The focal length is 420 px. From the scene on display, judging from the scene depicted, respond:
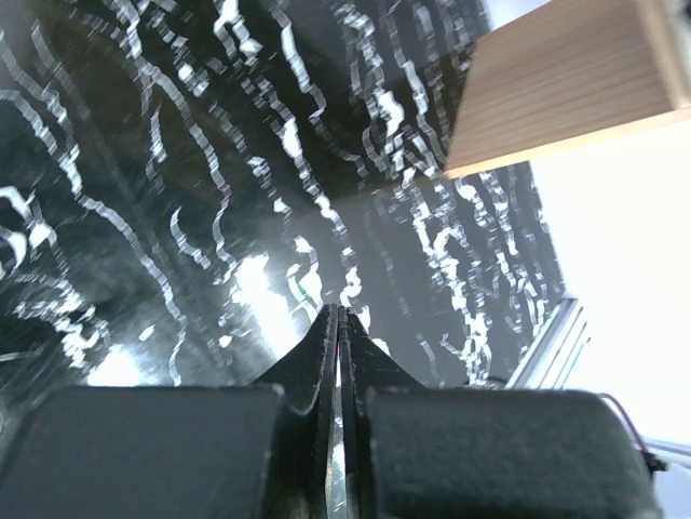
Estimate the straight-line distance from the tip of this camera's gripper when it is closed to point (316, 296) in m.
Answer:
0.18

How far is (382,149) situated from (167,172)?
200 millimetres

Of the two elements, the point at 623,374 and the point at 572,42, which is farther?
the point at 623,374

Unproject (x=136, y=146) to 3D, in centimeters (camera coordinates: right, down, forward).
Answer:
(-12.3, -6.8, 24.4)

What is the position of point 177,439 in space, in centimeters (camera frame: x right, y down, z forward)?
(-1.3, 1.4, 3.2)

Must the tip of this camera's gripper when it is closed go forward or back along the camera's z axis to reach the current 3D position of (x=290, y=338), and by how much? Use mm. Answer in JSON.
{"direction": "back", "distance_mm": 41}

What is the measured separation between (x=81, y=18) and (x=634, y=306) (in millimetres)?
737

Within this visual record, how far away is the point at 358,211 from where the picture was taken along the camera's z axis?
0.36 meters

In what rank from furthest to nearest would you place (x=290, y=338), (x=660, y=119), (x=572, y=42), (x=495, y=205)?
(x=495, y=205) > (x=572, y=42) > (x=660, y=119) > (x=290, y=338)

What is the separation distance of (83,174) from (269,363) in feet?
0.64

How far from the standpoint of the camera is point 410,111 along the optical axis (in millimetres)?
418

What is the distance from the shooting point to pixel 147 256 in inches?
9.63

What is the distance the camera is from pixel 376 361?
9.5 centimetres

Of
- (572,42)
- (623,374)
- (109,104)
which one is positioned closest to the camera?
(109,104)

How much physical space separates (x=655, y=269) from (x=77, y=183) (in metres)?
0.68

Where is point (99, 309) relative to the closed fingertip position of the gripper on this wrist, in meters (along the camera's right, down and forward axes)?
(-0.132, 0.006, 0.077)

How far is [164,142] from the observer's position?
0.26m

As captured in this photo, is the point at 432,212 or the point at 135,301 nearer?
the point at 135,301

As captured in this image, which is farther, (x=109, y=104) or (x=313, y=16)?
(x=313, y=16)

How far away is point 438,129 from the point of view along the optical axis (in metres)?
0.45

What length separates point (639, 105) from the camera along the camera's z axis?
1.054ft

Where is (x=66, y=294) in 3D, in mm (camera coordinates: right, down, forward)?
(-146, 16, 217)

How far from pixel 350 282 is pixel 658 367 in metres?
0.61

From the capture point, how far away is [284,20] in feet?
1.05

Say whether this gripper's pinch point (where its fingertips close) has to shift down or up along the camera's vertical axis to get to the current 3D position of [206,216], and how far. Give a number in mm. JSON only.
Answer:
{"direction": "up", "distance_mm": 49}

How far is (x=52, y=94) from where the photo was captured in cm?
21.8
